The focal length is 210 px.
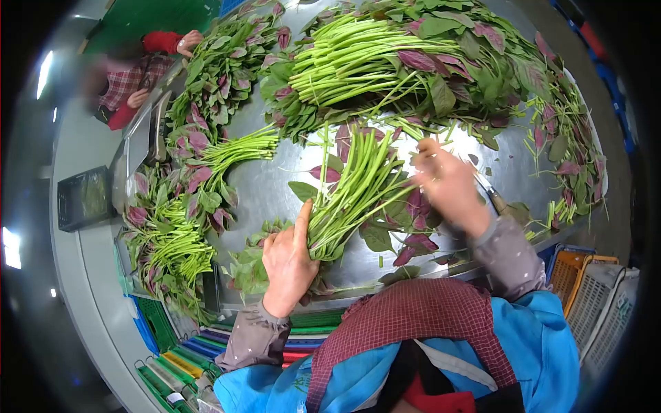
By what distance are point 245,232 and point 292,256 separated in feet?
1.03

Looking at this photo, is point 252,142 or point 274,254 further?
point 252,142

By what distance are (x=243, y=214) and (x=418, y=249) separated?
0.44 m

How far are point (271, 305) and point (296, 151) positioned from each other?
1.122 feet

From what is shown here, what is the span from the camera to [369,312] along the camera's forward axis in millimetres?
276

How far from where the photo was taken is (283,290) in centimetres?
28.1

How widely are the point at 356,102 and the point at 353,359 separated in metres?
0.46

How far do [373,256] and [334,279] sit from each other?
0.11 m

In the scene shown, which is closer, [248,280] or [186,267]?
[248,280]

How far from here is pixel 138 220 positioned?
518 millimetres

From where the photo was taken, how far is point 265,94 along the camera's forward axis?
392 millimetres

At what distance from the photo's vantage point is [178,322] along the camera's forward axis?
128.9 cm

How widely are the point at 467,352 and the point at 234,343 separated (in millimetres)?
306

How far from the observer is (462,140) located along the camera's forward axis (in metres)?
0.35

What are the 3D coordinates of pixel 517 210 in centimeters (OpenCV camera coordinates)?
(40.8, -0.2, 30.6)

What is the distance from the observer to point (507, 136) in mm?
305

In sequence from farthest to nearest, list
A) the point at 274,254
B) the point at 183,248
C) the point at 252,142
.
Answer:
the point at 183,248 > the point at 252,142 > the point at 274,254

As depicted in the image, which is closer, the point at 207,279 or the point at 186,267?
the point at 186,267

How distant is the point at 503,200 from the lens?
1.034ft

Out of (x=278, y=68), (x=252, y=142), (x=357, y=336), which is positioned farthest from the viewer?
(x=252, y=142)

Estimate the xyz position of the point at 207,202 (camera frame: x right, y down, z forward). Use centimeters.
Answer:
(-31.5, -2.3, 51.0)

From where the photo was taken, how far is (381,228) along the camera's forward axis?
42.4 cm

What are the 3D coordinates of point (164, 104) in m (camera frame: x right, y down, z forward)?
(-0.652, -0.440, 0.596)
